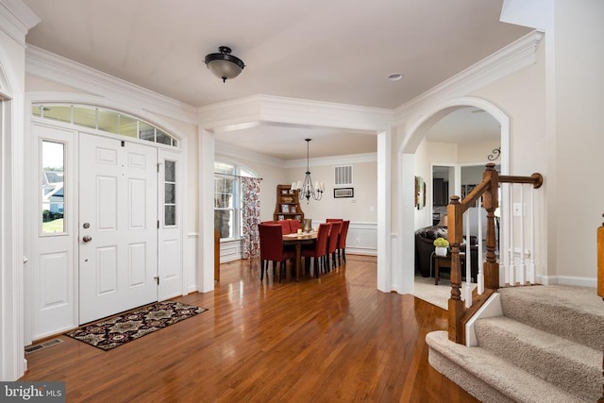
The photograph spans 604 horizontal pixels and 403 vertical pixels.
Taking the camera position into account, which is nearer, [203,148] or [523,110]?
[523,110]

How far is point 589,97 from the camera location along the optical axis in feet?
7.13

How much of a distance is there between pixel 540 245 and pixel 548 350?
1013 millimetres

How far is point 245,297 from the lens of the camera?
4039 millimetres

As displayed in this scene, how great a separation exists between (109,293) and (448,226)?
11.8ft

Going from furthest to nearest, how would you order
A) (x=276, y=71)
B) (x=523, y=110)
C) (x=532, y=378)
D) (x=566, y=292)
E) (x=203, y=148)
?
(x=203, y=148)
(x=276, y=71)
(x=523, y=110)
(x=566, y=292)
(x=532, y=378)

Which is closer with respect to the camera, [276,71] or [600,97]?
[600,97]

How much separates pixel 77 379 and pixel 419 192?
219 inches

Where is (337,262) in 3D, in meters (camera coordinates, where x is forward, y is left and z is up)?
(6.63, -0.80, -1.39)

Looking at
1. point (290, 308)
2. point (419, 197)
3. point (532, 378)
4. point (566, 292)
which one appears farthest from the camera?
point (419, 197)

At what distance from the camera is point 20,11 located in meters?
2.06

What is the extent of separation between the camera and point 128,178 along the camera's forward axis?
3.54 m

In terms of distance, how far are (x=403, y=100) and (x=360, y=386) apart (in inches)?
133

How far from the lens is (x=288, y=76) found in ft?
10.5

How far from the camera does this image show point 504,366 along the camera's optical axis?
73.1 inches

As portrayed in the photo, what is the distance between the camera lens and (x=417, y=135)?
3.99m

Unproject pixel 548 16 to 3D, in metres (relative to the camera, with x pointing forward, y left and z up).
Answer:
(2.26, -1.90, 1.42)

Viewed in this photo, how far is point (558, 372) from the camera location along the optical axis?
164cm

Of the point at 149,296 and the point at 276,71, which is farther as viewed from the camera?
the point at 149,296

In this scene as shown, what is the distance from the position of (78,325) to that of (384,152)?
14.0ft

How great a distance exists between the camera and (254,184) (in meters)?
7.48

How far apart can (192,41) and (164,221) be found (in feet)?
7.74

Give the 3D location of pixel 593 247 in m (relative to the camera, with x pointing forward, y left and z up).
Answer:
(2.22, -2.21, -0.35)
